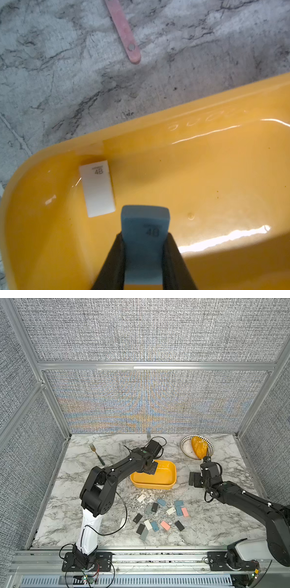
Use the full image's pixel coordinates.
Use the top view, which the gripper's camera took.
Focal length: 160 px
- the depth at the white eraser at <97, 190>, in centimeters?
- About 14.5 cm
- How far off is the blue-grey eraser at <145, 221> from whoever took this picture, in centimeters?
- About 7.7 cm
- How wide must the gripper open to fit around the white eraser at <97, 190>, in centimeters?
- About 2.5 cm
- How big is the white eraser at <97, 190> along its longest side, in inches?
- About 1.7 in
